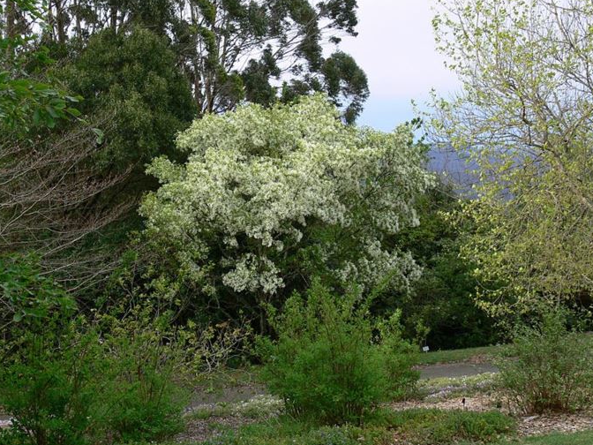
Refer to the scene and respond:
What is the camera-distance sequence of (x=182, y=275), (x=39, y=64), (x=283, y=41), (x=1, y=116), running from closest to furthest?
(x=1, y=116), (x=39, y=64), (x=182, y=275), (x=283, y=41)

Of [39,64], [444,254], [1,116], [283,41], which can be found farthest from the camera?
[283,41]

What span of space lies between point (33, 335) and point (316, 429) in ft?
10.3

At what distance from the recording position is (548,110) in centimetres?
980

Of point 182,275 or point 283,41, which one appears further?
point 283,41

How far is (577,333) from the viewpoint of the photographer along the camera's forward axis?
8.32 metres

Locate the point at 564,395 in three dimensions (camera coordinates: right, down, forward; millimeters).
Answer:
(3159, 2034, 7981)

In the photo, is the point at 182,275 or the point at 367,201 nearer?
the point at 182,275

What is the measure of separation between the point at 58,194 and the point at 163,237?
3.07 metres

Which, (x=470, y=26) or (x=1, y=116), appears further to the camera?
(x=470, y=26)

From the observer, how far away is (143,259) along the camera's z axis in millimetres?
14362

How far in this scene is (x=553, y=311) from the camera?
9008mm

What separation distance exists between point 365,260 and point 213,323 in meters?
3.99

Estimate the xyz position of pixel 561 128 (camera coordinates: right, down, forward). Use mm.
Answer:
(3761, -1333, 9508)

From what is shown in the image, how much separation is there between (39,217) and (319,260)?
6.18 m

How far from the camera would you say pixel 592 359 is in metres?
8.07

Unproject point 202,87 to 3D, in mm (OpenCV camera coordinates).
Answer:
(-3443, -4935, 24874)

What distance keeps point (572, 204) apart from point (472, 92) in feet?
7.08

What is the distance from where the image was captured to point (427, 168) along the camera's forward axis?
60.6 ft

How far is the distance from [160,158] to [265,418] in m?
8.87

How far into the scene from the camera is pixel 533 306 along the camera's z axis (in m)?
10.7

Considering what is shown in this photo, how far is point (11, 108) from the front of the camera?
14.8 ft

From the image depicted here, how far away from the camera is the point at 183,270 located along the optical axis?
13.4 meters
